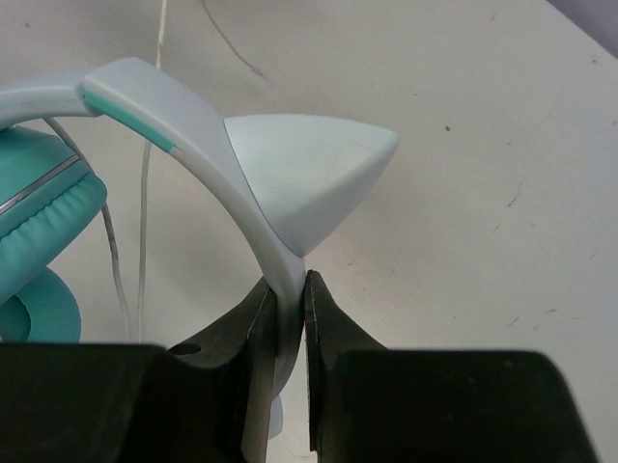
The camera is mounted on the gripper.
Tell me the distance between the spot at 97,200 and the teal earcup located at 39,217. It comes to 0.8 inches.
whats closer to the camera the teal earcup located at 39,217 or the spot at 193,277 I'd say the teal earcup located at 39,217.
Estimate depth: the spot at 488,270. Around 16.4 inches.
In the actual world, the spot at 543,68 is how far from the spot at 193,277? It comes to 19.1 inches.
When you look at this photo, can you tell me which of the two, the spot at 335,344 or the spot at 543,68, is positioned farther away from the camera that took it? The spot at 543,68 is further away.
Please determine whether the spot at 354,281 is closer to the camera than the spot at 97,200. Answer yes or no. No.
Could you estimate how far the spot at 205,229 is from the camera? That's 16.7 inches.
